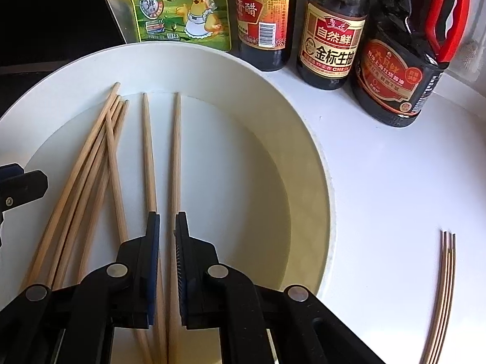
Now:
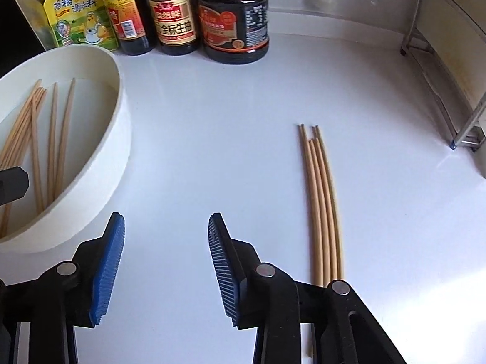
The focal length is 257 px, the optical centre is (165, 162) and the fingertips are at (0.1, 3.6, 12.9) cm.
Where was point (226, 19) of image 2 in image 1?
[411, 77]
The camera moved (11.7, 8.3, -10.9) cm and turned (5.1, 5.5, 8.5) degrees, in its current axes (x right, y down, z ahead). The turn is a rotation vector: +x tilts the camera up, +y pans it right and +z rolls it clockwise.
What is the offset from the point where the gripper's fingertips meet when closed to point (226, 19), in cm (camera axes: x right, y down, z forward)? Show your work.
Same point in image 1: (411, 77)
Lens distortion: too large to triangulate
Depth by eye ≈ 27.5 cm
Right of the camera ≈ 7.5 cm
Down from the camera ≈ -17.7 cm
Offset = (right, down, depth) − fingertips = (7.5, -17.7, 27.5) − (0.1, 3.6, 12.9) = (7.4, -21.3, 14.6) cm
Would the fingertips close on that exact spot? no
